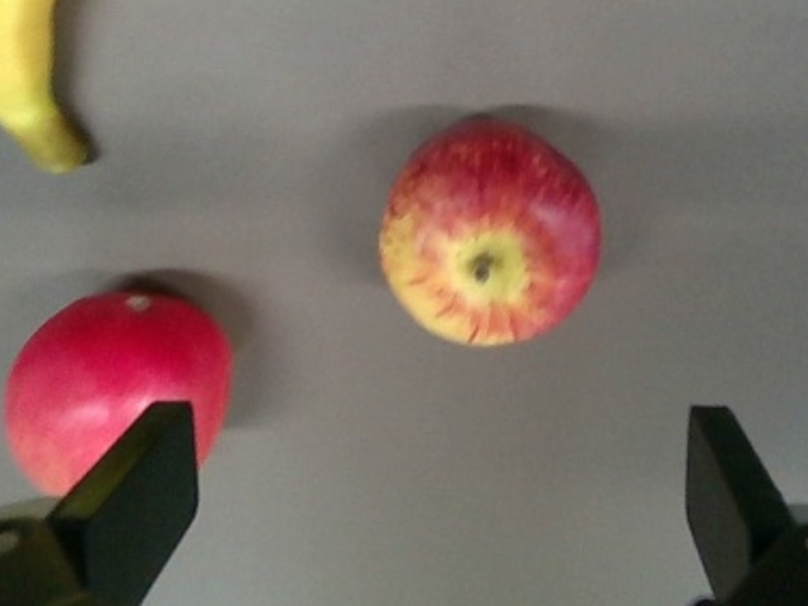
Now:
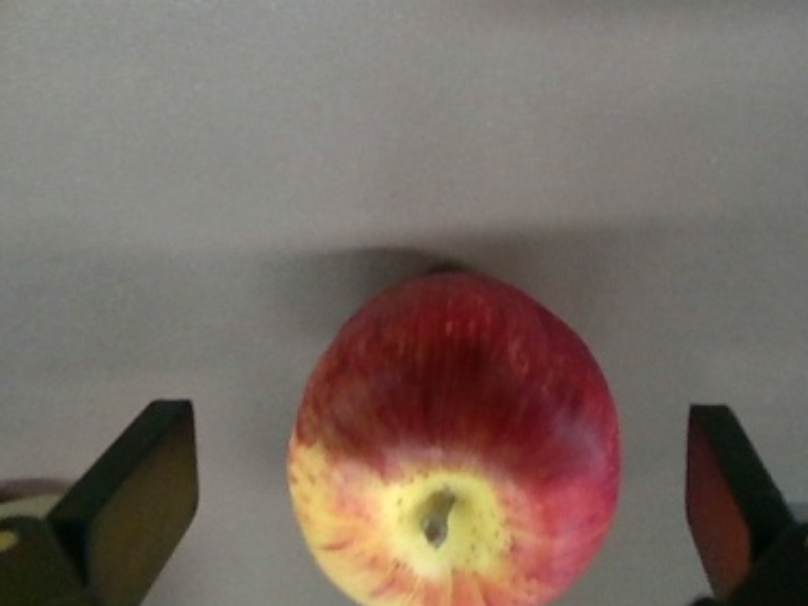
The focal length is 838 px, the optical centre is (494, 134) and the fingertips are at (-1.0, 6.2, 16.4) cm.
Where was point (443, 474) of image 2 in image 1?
[488, 236]
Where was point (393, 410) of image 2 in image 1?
[459, 193]
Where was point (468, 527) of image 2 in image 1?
[501, 275]
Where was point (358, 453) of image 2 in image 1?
[435, 221]
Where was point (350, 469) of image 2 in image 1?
[429, 230]
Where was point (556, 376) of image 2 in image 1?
[563, 178]
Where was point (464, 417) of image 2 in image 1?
[504, 198]
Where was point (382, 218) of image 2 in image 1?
[437, 84]
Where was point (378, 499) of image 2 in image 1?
[446, 250]
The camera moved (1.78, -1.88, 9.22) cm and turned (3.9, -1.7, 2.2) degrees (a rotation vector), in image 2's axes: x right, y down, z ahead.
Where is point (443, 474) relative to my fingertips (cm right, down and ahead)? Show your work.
Same point in image 1: (488, 236)
Lens distortion: small
Without the rotation = (488, 236) rotated by (-3.9, 1.7, -2.2) degrees = (518, 294)
Disparity in y = 294 - 474 = -180 px
Pixels from centre = 294 - 134 = 160 px
Depth = (focal length * move down - pixels from centre * move ahead) / disparity = (838 * (-1.88) - 160 * 9.22) / (-180) = (-1575.44 - 1475.2) / (-180) = -3050.64 / (-180) = 16.9 cm
Right of the camera = (x - centre x) * depth / focal length = (443 - 494) * 16.9 / 838 = -1.0 cm
Down from the camera = (y - centre y) * depth / focal length = (474 - 134) * 16.9 / 838 = 6.9 cm
Offset = (right, down, depth) - fingertips = (-1.0, 6.9, 16.9) - (-1.0, 6.2, 16.4) = (0.0, 0.7, 0.5) cm
Would closing now pinch that exact spot? maybe
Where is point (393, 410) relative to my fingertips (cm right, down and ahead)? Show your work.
Same point in image 1: (459, 193)
Lens distortion: small
Without the rotation = (459, 193) rotated by (-3.9, 1.7, -2.2) degrees = (487, 251)
Disparity in y = 251 - 410 = -159 px
Pixels from centre = 251 - 134 = 117 px
Depth = (focal length * move down - pixels from centre * move ahead) / disparity = (838 * (-1.88) - 117 * 9.22) / (-159) = (-1575.44 - 1078.74) / (-159) = -2654.18 / (-159) = 16.7 cm
Right of the camera = (x - centre x) * depth / focal length = (393 - 494) * 16.7 / 838 = -2.0 cm
Down from the camera = (y - centre y) * depth / focal length = (410 - 134) * 16.7 / 838 = 5.5 cm
Offset = (right, down, depth) - fingertips = (-2.0, 5.5, 16.7) - (-1.0, 6.2, 16.4) = (-1.0, -0.7, 0.3) cm
Would closing now pinch that exact spot? yes
